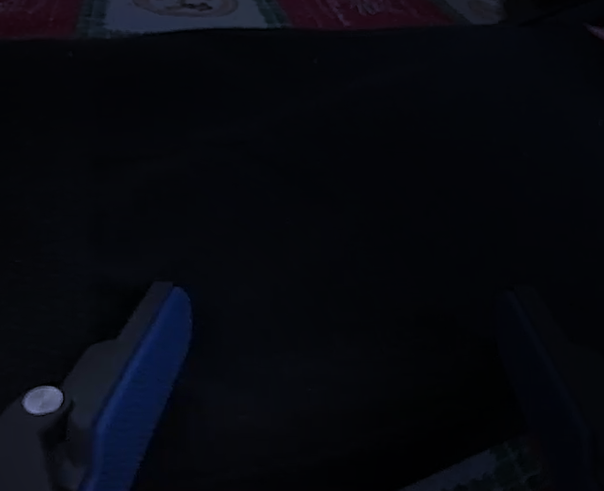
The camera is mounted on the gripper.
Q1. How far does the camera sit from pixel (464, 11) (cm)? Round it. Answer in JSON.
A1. {"answer_cm": 29}

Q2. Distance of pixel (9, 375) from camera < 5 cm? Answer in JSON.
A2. {"answer": false}

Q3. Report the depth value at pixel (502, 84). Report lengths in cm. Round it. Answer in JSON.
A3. {"answer_cm": 19}

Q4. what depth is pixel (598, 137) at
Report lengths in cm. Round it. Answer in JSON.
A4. {"answer_cm": 18}

